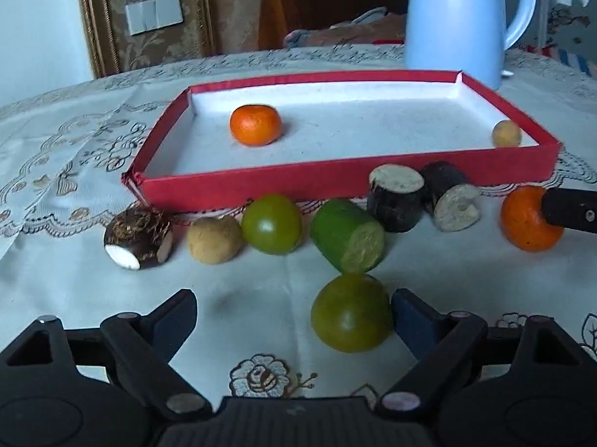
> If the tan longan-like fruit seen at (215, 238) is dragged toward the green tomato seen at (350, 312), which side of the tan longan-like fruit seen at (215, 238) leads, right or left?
right
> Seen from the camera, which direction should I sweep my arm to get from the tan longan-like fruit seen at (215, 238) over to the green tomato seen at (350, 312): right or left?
right
